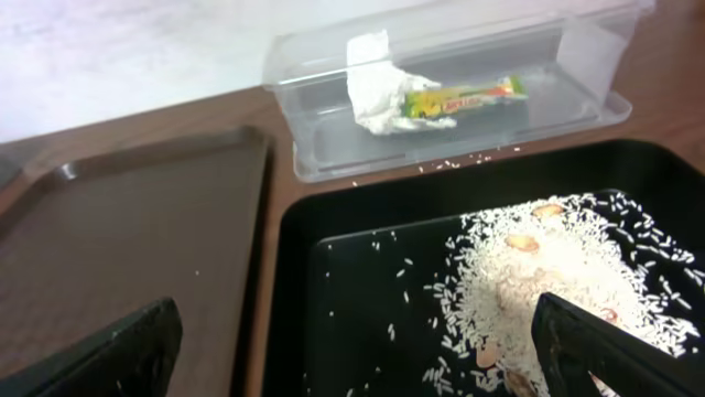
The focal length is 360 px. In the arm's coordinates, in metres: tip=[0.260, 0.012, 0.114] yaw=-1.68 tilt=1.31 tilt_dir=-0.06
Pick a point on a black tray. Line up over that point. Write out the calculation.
Black tray: at (332, 352)
Where the gripper would land: below the image
Gap right in the image ≈ -0.036 m
Gap up in the image ≈ 0.056 m
Image right, in the arm's axes = (cos(yaw), sin(yaw)) = (cos(-1.68), sin(-1.68)) = (-0.109, -0.994)
Image up, in the arm's axes = (-sin(yaw), cos(yaw)) = (0.994, -0.109)
Move = gap right × image right + gap up × image up = -0.036 × (-0.109, -0.994) + 0.056 × (0.994, -0.109) = (0.060, 0.030) m
Goal = tip + move = (0.260, 0.012) + (0.060, 0.030) = (0.320, 0.042) m
Length of the move = √(0.060² + 0.030²) = 0.067 m
Lined up already (within 0.02 m)? 0.067 ≥ 0.02, so no
